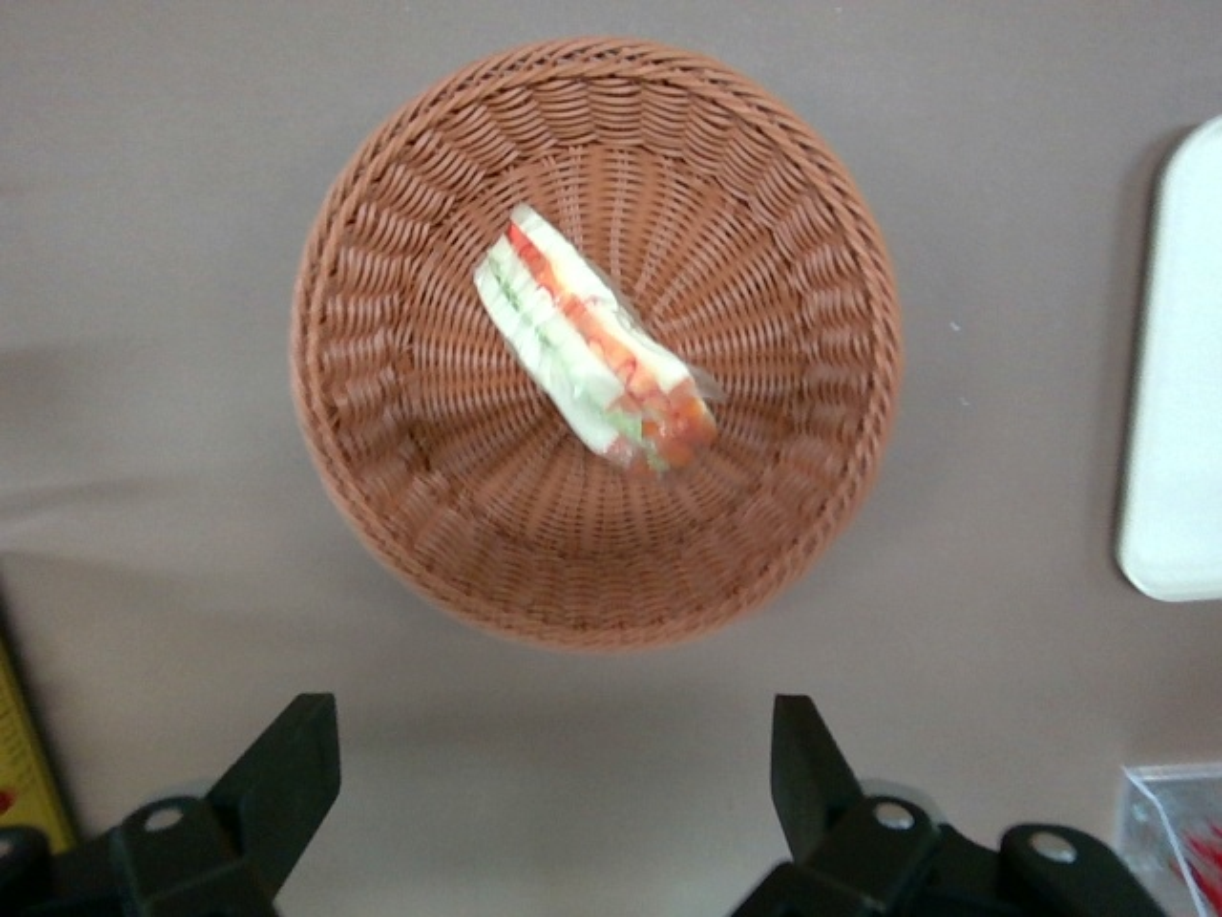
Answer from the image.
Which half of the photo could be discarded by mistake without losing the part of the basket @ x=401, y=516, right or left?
Right.

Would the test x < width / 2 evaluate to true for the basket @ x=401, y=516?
Yes.

